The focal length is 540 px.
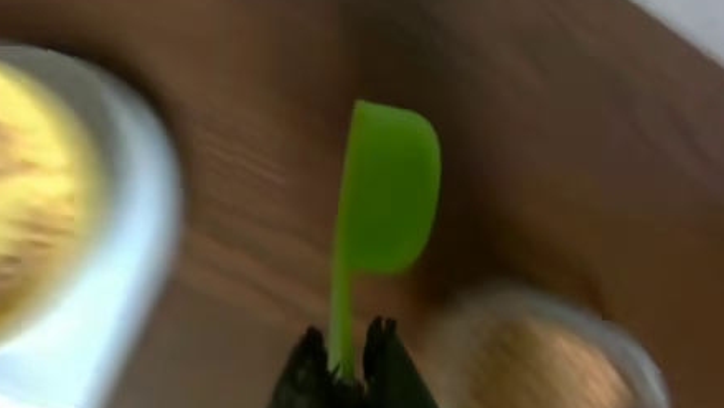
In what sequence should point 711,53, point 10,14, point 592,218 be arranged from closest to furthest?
point 10,14 → point 592,218 → point 711,53

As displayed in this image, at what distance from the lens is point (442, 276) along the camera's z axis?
0.370m

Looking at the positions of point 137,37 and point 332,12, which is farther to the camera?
point 332,12

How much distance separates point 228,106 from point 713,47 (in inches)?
17.51

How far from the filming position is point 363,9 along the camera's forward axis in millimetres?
361

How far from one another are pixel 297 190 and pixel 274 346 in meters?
0.095

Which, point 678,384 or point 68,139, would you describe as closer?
point 68,139

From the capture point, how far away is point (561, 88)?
1.404 feet

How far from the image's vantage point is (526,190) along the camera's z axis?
15.97 inches

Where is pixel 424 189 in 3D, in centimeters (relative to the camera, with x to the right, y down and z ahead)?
(1.5, -0.4, 12.7)

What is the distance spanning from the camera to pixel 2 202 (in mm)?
229

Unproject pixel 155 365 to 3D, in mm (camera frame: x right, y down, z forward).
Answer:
(-114, 89, 291)

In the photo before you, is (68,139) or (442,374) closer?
(68,139)

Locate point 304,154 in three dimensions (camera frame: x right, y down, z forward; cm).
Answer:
(-3.7, -3.1, 33.5)

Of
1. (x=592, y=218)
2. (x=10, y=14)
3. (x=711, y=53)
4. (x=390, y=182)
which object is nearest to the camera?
(x=390, y=182)

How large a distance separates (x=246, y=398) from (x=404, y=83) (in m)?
0.227

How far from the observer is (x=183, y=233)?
30.2 centimetres

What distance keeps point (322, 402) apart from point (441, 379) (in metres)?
0.228

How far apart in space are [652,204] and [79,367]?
439 mm

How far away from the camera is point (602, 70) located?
1.470ft

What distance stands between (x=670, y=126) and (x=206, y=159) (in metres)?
0.397

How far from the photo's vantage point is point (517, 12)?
0.416 meters

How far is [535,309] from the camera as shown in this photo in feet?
1.036
